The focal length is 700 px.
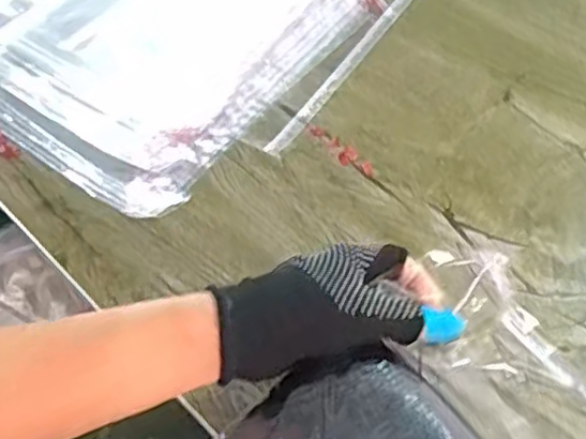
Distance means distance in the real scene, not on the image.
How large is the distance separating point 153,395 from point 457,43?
41.9cm

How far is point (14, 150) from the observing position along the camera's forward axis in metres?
0.578

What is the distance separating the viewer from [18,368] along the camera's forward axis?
34.7cm

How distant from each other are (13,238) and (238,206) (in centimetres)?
59.6

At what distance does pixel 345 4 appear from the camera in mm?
661

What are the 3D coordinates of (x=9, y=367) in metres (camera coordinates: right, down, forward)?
(-0.135, 0.070, 0.347)

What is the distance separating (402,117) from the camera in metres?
0.579

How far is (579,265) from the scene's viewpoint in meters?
0.500

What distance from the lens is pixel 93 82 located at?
0.617 m

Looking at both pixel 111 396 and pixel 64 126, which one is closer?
pixel 111 396

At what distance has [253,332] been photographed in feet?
1.229

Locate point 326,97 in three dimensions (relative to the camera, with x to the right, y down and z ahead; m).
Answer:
(0.029, -0.105, 0.600)

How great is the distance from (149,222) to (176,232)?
0.89 inches

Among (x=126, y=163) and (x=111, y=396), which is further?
(x=126, y=163)

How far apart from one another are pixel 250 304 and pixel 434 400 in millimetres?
111

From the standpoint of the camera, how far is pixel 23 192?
0.560 m

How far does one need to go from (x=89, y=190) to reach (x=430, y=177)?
0.870 feet

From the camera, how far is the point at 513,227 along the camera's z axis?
1.711 ft

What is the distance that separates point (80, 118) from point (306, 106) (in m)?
0.191

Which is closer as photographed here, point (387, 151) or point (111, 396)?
point (111, 396)

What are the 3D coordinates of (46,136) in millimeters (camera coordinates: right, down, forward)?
(-201, -69, 582)
